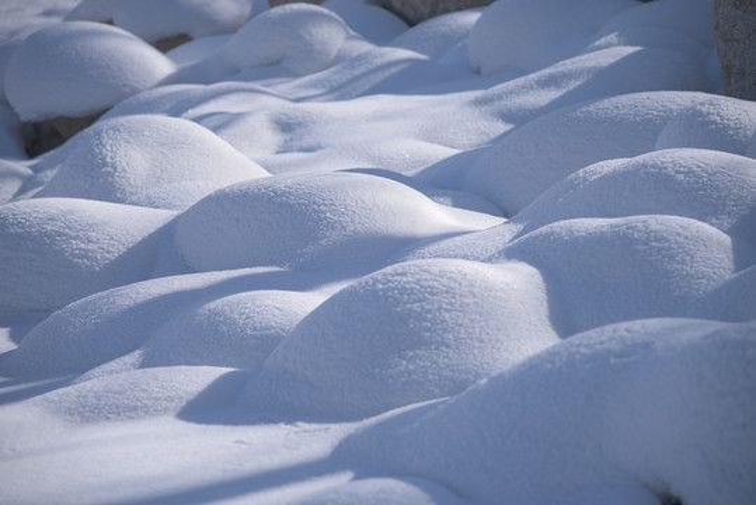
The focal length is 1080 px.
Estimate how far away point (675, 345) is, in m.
1.935
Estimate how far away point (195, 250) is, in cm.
289.9
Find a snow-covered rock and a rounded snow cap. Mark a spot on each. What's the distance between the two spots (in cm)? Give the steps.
Snow-covered rock: at (313, 223), depth ≈ 280.1 cm
Rounded snow cap: at (80, 70), depth ≈ 463.2 cm
Offset across the image ≈ 131.4 cm
Depth offset = 463.2 - 280.1 = 183.1 cm
Straight-line distance = √(offset across the image² + depth offset²) = √(131.4² + 183.1²) = 225.4 cm
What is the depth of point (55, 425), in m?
2.195
